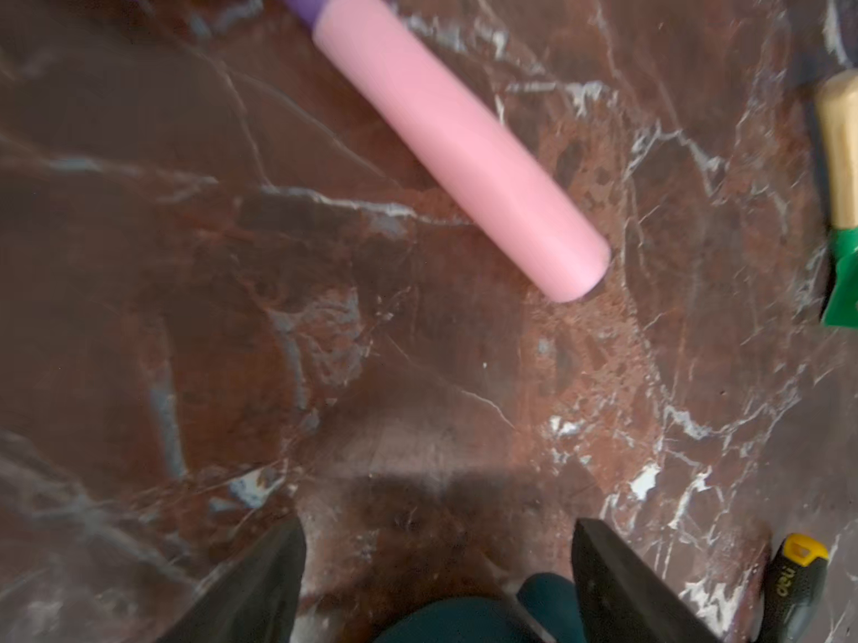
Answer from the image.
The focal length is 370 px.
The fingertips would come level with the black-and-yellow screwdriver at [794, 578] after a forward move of 0.08 metres.
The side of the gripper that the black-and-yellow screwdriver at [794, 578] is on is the right.
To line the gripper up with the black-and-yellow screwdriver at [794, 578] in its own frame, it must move 0.15 metres down.
